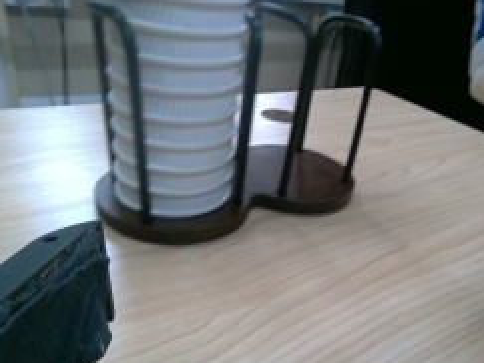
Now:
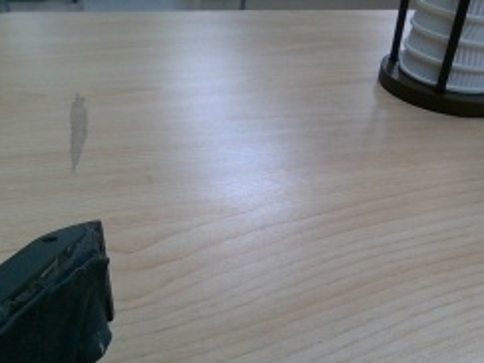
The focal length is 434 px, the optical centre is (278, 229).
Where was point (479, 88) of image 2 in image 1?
[194, 211]
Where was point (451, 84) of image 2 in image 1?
[160, 211]
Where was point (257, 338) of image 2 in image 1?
out of view
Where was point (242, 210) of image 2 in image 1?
out of view
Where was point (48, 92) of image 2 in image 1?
out of view
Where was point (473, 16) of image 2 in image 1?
[157, 144]
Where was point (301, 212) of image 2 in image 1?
out of view
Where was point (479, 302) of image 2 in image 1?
out of view
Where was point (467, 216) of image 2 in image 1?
out of view
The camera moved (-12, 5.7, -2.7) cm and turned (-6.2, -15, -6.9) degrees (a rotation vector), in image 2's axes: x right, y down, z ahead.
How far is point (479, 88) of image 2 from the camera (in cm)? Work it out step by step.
In image 1: (194, 211)
Lens distortion: small
Without the rotation = (194, 211) rotated by (6.2, 15, 6.9) degrees = (314, 161)
Shift in x = 314 - 479 = -165 px
Pixels from centre = 314 - 278 = 36 px
Depth = (focal length · move right - pixels from centre · move ahead) / shift = (434 · (-12) - 36 · (-2.7)) / (-165) = (-5208 - (-97.2)) / (-165) = -5110.8 / (-165) = 31.0 cm
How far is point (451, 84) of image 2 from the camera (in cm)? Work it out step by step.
In image 1: (160, 211)
Lens distortion: small
Without the rotation = (160, 211) rotated by (6.2, 15, 6.9) degrees = (281, 158)
Shift in x = 281 - 451 = -170 px
Pixels from centre = 281 - 278 = 3 px
Depth = (focal length · move right - pixels from centre · move ahead) / shift = (434 · (-12) - 3 · (-2.7)) / (-170) = (-5208 - (-8.1)) / (-170) = -5199.9 / (-170) = 30.6 cm
